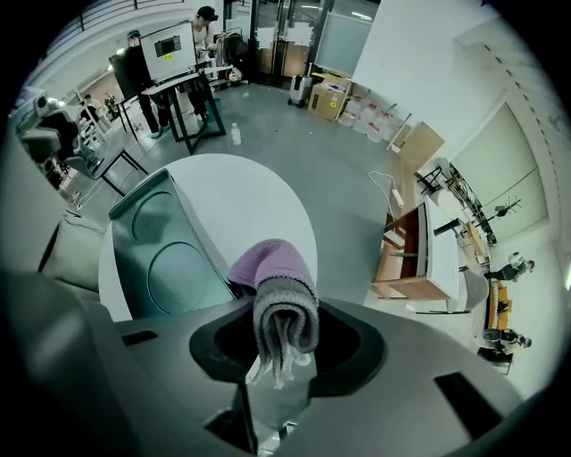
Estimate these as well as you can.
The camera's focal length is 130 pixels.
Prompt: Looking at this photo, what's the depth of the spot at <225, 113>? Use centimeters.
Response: It's roughly 152.4 centimeters from the lens.

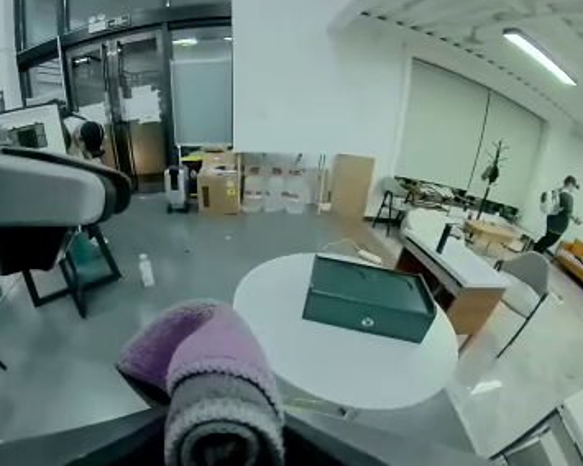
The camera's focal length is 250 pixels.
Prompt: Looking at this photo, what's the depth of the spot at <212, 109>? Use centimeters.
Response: It's roughly 328.2 centimeters from the lens.

